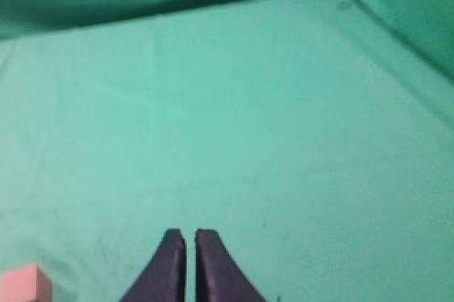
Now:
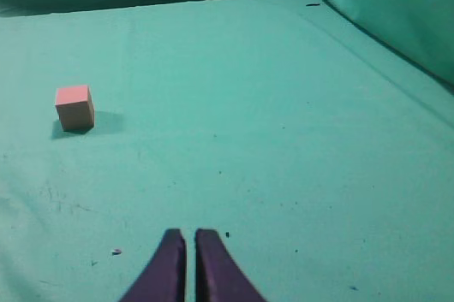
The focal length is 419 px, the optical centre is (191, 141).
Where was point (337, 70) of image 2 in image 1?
[374, 91]
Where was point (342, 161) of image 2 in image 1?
[385, 208]
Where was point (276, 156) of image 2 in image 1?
[318, 204]
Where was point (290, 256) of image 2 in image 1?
out of view
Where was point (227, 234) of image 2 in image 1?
[278, 298]
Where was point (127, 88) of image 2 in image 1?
[161, 122]
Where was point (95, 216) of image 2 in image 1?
hidden
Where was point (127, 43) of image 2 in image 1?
[154, 63]
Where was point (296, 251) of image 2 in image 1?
out of view
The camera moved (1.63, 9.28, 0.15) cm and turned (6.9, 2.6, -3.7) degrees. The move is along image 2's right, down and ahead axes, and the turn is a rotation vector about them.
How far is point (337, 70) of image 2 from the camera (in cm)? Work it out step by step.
Match in image 1: (374, 91)
Lens distortion: small
With the camera's turn undone = (374, 91) rotated by (-6.9, -2.6, 3.7) degrees = (352, 153)
Disparity in y = 153 - 70 = 83 px
Pixels from centre = 153 - 141 = 12 px
Depth = (focal length · move down - pixels from centre · move ahead) / disparity = (419 · 9.28 - 12 · 0.15) / 83 = (3888.32 - 1.8) / 83 = 3886.52 / 83 = 46.8 cm
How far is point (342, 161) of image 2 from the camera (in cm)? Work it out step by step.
Match in image 1: (385, 208)
Lens distortion: small
With the camera's turn undone = (385, 208) rotated by (-6.9, -2.6, 3.7) degrees = (361, 271)
Disparity in y = 271 - 161 = 110 px
Pixels from centre = 271 - 141 = 130 px
Depth = (focal length · move down - pixels from centre · move ahead) / disparity = (419 · 9.28 - 130 · 0.15) / 110 = (3888.32 - 19.5) / 110 = 3868.82 / 110 = 35.2 cm
